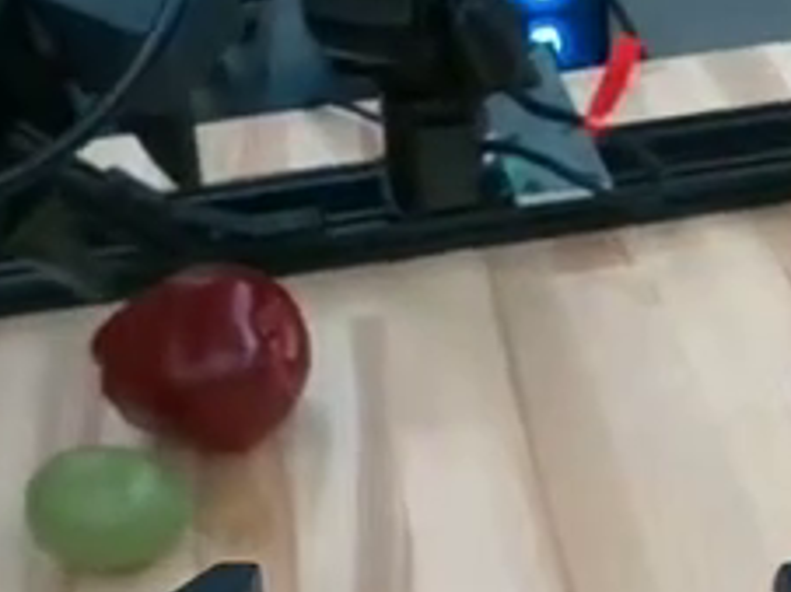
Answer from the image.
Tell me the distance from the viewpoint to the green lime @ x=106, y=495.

Somewhere near 42.1 cm.

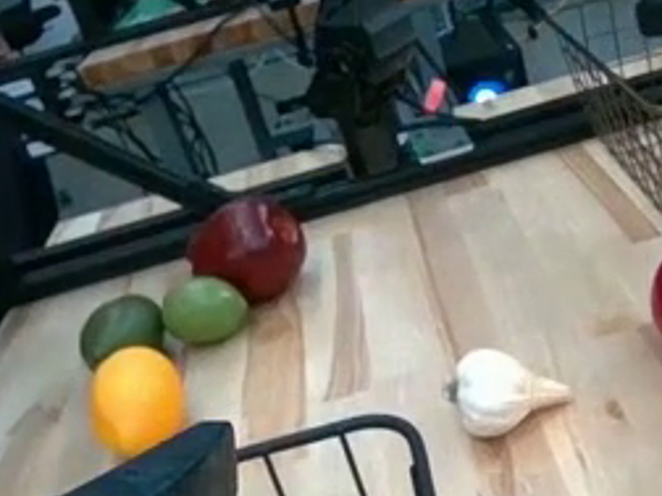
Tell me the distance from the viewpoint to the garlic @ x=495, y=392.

Somewhere near 44.4 cm.

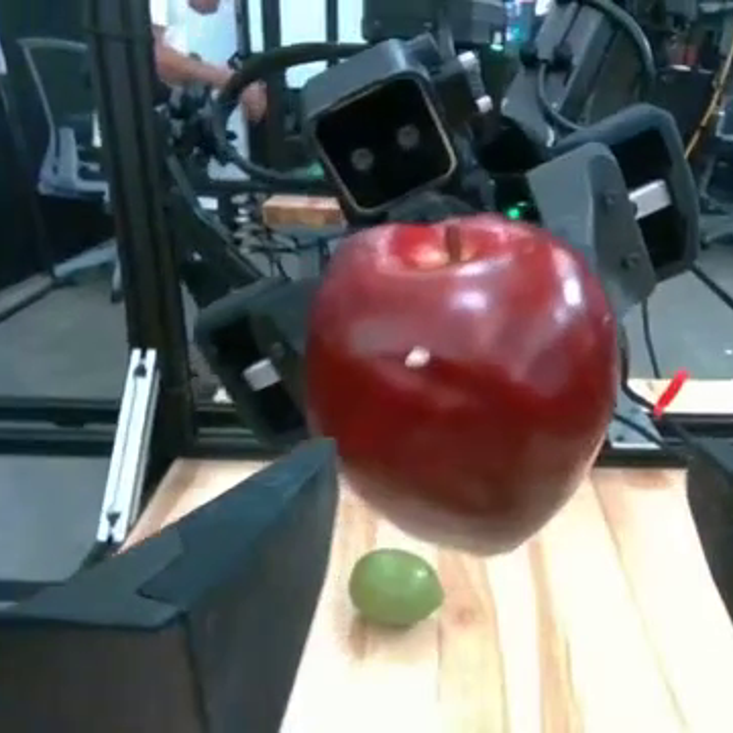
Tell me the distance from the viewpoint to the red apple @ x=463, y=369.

Somewhere near 14.2 cm.

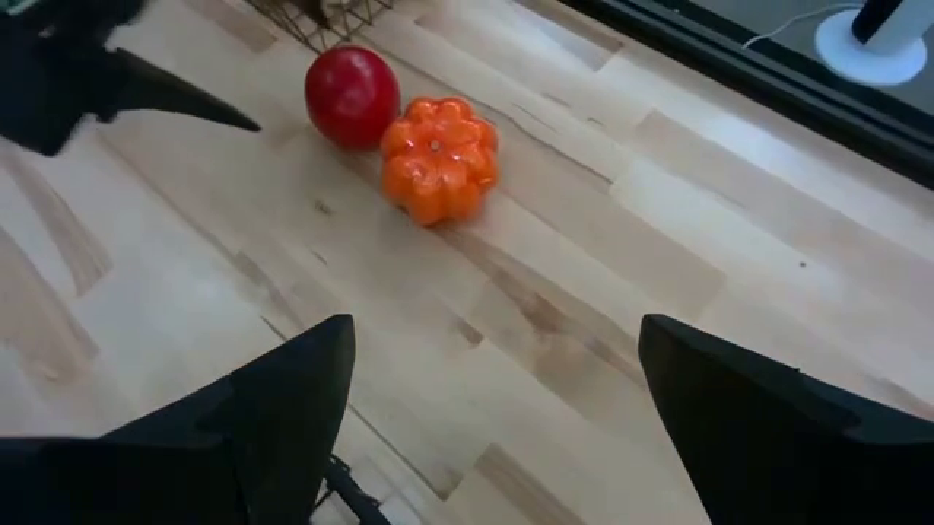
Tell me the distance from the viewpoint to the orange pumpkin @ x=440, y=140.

Somewhere near 29.1 cm.

